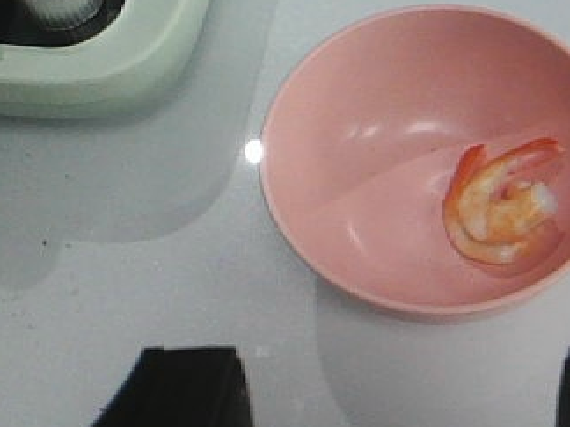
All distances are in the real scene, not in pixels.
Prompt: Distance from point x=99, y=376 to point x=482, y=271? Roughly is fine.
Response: Approximately 16 centimeters.

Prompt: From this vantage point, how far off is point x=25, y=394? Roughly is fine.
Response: I'd estimate 36 centimeters.

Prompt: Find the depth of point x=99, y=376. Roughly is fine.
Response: 36 centimeters from the camera.

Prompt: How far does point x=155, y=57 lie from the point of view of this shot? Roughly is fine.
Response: The camera is 36 centimeters from point x=155, y=57.

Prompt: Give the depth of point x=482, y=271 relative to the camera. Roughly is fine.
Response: I'd say 34 centimeters.

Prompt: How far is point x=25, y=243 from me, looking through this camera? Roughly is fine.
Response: It's 39 centimeters away.

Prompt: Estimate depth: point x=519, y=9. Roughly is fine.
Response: About 41 centimeters.

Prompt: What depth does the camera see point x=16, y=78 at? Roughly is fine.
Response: Somewhere near 36 centimeters.

